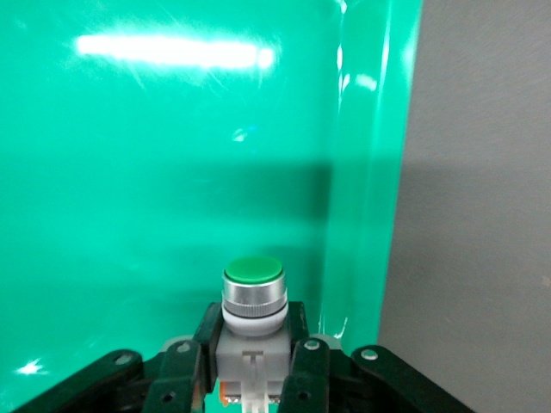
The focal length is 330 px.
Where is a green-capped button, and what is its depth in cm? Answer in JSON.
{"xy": [247, 270], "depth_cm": 13.5}
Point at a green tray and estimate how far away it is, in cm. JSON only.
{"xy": [184, 137], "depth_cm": 16.9}
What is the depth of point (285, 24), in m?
0.16
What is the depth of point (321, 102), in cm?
16.7
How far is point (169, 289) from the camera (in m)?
0.19
